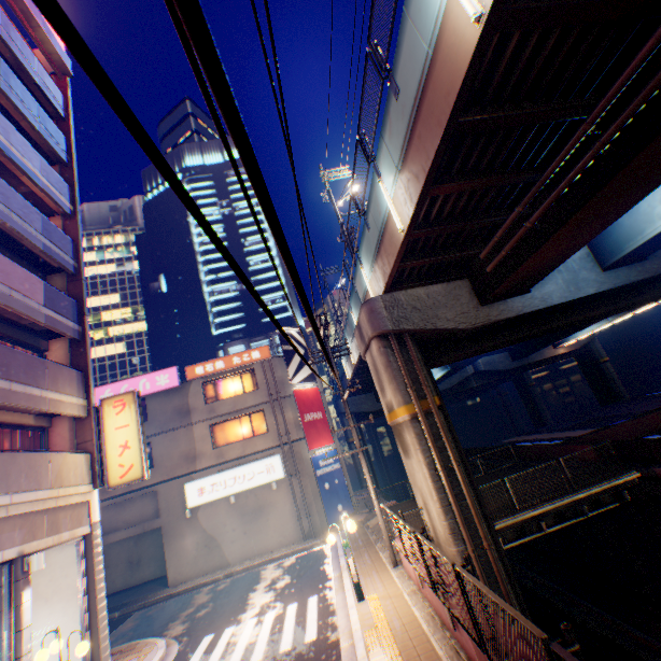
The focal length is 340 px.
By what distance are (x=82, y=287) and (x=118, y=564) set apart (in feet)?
67.6

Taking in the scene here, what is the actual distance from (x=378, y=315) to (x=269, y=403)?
13.4 metres

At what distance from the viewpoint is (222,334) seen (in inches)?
2150

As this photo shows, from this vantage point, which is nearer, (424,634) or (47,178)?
(424,634)

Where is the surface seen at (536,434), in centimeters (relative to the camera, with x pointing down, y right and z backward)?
(992, 1966, -3264)

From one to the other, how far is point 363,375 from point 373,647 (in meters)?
20.7

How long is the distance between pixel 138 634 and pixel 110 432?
8.90m

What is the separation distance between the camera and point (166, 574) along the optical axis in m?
23.7

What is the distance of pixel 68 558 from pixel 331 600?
29.5 feet

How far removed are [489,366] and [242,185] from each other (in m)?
41.8

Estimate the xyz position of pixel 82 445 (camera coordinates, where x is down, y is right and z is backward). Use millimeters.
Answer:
(4288, -9278, -12932)

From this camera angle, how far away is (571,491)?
13569mm

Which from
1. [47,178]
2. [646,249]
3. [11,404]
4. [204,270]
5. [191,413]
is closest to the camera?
[11,404]

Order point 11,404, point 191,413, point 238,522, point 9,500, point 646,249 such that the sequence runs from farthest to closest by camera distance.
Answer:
point 191,413 → point 238,522 → point 646,249 → point 11,404 → point 9,500

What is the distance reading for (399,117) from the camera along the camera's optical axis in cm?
814

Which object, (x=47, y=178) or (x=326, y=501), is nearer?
(x=47, y=178)

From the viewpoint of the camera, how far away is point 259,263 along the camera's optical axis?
59124 millimetres

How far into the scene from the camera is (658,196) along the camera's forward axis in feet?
36.8

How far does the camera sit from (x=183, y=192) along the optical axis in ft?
3.63

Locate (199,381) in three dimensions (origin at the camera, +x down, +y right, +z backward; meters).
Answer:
(3.56, -9.10, -24.01)

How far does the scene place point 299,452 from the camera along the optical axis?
22593mm

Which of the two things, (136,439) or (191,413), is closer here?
(136,439)

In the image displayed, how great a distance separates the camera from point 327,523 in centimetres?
2158
